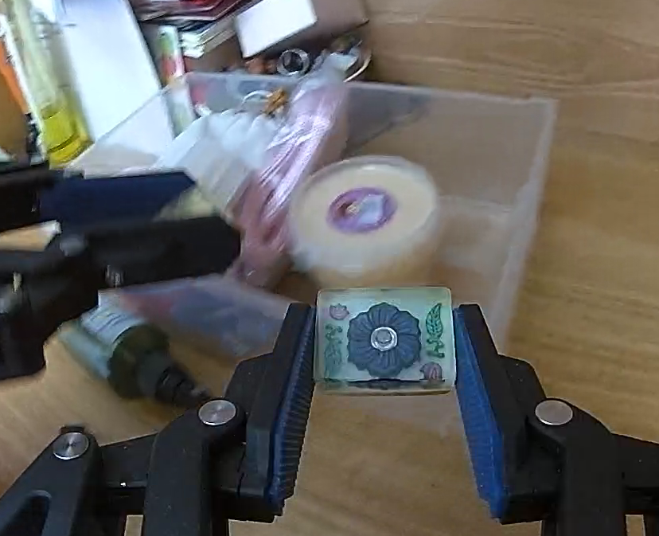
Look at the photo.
Operator: Guess how far point (405, 32) is from the lens. I need it in centimeters. Return JSON.
Robot: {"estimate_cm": 35}
Operator: I want to know how far the desktop near (627, 307) is from the camera. I need it in centimeters. Return JSON.
Robot: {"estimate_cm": 22}
Operator: Now find how far the desktop near (627, 307) is from the black cap near (169, 381). I need it in centimeters. Return JSON.
Robot: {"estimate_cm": 23}
Operator: What distance is point (304, 239) from the camera at (centimeters)? Return JSON.
Robot: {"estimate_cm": 20}
Operator: farther from camera: point (562, 429) than point (623, 420)? Return JSON.
Robot: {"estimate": false}
Operator: Next: the black cap near (169, 381) or point (294, 334), which is closer to the camera? Return JSON.
Robot: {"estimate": "point (294, 334)"}
Operator: Point (175, 375) and point (35, 110): which is further from the camera? Return JSON.
Robot: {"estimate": "point (35, 110)"}
